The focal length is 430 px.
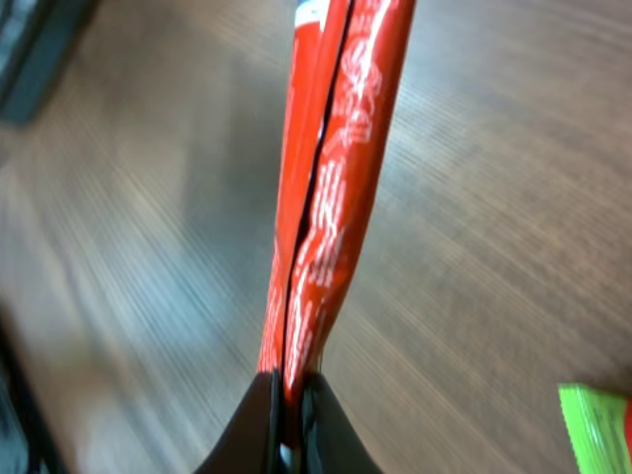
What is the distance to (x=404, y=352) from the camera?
0.232m

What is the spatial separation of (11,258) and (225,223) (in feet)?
0.936

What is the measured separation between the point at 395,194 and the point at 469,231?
0.046 m

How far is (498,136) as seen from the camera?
0.744 feet

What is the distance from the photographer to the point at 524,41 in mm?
228

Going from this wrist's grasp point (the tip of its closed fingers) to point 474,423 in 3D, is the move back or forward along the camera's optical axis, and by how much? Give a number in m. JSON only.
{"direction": "forward", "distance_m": 0.117}

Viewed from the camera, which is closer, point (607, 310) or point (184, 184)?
point (607, 310)

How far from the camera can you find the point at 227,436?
65 mm

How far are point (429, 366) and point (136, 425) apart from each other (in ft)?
0.741

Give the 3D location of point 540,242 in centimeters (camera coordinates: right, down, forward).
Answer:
(10.8, 0.3, 21.1)

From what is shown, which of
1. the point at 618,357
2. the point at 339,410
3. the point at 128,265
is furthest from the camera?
the point at 128,265

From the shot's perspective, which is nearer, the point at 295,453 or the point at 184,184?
the point at 295,453

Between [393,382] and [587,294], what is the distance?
0.103 metres

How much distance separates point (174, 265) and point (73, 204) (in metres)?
0.151

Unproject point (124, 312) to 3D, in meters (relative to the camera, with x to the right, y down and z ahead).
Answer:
(-0.155, 0.061, 0.337)

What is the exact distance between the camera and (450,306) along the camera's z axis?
0.738ft

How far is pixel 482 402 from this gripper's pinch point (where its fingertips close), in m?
0.153

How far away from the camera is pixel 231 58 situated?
0.322 m

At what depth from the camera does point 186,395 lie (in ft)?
0.970

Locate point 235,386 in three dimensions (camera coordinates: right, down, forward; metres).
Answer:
(-0.054, 0.098, 0.278)

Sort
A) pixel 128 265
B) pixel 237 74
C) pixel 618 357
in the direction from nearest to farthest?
pixel 618 357 < pixel 237 74 < pixel 128 265

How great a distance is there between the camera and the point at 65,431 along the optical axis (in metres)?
0.349

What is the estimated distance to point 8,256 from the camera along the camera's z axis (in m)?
0.430

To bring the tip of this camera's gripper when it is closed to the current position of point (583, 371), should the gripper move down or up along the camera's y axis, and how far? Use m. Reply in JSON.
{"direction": "down", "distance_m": 0.026}

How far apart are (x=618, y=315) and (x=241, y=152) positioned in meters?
0.236

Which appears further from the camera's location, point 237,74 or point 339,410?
point 237,74

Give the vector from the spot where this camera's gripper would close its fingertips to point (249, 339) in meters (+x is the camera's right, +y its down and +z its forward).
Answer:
(-0.038, 0.032, 0.183)
